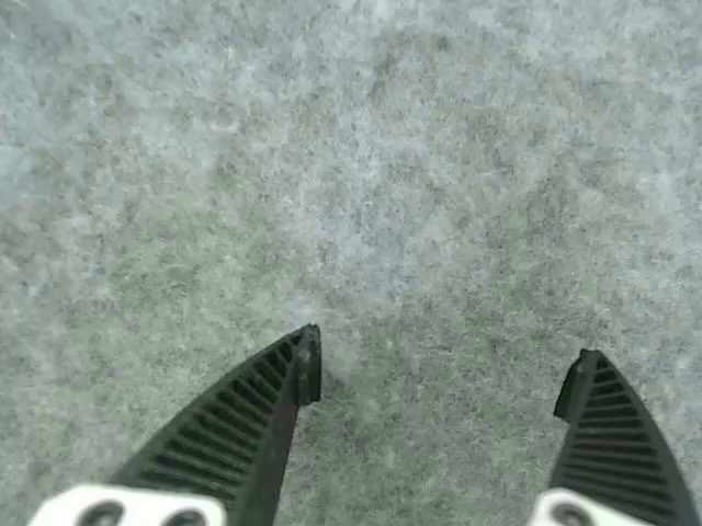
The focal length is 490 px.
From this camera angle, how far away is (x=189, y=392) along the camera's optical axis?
0.489 feet

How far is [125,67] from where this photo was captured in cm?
15.1

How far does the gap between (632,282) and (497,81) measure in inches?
3.25

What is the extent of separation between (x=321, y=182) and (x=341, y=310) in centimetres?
4.1

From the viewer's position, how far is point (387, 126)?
0.161m

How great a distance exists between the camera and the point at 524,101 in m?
0.168

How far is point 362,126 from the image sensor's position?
16.0cm

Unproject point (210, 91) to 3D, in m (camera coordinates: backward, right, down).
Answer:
(-0.154, -0.047, -0.053)

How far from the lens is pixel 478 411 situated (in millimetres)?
161

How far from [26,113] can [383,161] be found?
0.107m

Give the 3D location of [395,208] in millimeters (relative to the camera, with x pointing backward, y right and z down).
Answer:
(-160, 11, -18)

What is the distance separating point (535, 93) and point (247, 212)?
10.5cm

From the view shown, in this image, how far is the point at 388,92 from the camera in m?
0.162

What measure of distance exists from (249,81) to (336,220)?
0.051m

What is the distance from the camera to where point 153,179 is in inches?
5.92

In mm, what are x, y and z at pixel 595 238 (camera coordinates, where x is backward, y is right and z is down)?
(-169, 80, -9)

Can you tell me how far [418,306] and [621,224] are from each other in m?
0.077

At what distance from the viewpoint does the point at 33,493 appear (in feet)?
0.461
